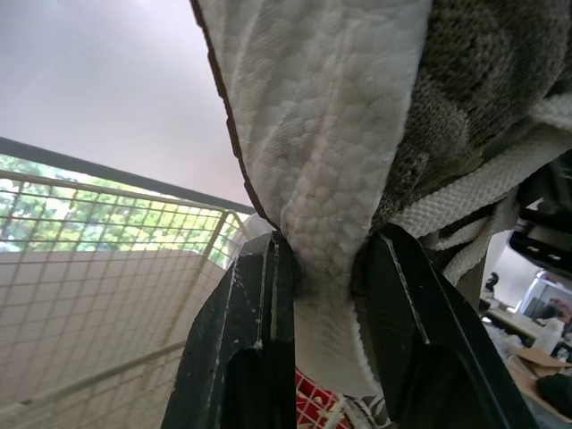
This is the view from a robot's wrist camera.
**Which has the larger depth value, the point at x=467, y=264 or the point at x=306, y=115? Use a full sentence.**
Of the point at x=467, y=264 and the point at x=306, y=115, the one with the larger depth is the point at x=467, y=264.

**Distance of the point at x=265, y=172 from the lens (centimetres)? Use a full sentence.**
The z-distance from the camera to the point at x=265, y=172 is 9.0 cm.

**Is the point at x=371, y=284 out past 17 cm from the camera?**
nope

**From where this photo was taken, how far away is the point at x=506, y=44 (centimetres)? Use a full sentence.**
The point at x=506, y=44 is at a depth of 6.6 cm.

**What's the length of the vector from the point at x=506, y=44 to the point at x=467, y=264 (centimetres)? Use a full sentence.**
The Euclidean distance from the point at x=506, y=44 to the point at x=467, y=264 measures 7.2 cm.

